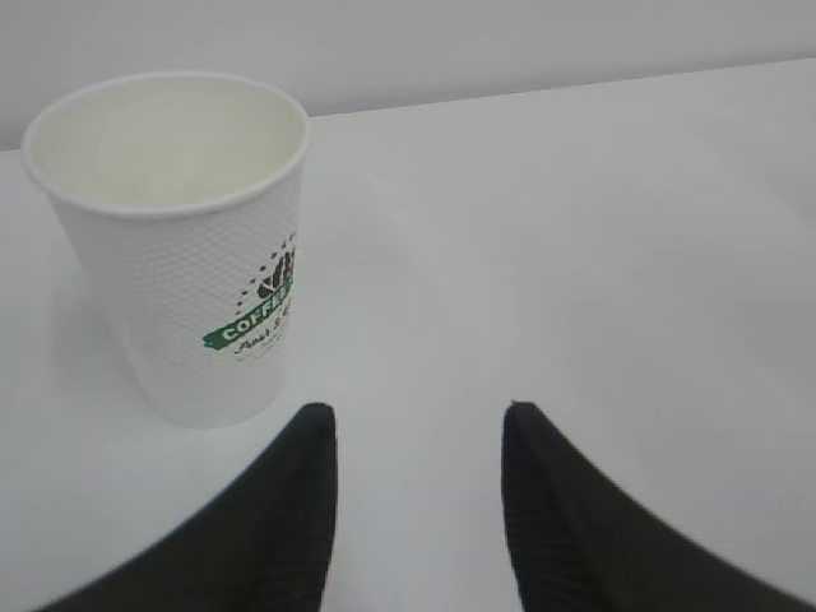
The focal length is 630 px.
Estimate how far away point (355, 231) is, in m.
0.355
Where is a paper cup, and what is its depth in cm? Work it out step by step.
Location: (168, 171)
Opposite edges: (141, 383), (172, 73)
Span in the image = √((172 − 141)² + (383 − 73)²) = 312 px
Real span ≈ 11.3 cm
Depth = focal length × real span ÷ span in the image = 630 × 11.3 ÷ 312 = 22.8 cm
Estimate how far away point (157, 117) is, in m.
0.230
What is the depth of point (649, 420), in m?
0.268
